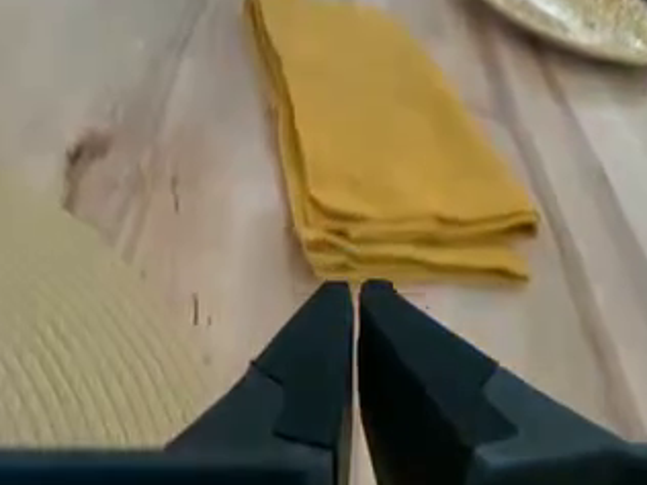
distance from camera to point (x=78, y=258):
25 cm.
nearer of point (x=15, y=387) and the napkin at (x=387, y=150):
Point (x=15, y=387).
point (x=78, y=258) / the napkin at (x=387, y=150) distance:
17 cm.
closer: point (x=490, y=258) or point (x=347, y=95):
Point (x=490, y=258).
less depth (point (x=617, y=33) vs point (x=578, y=234)):
Point (x=578, y=234).
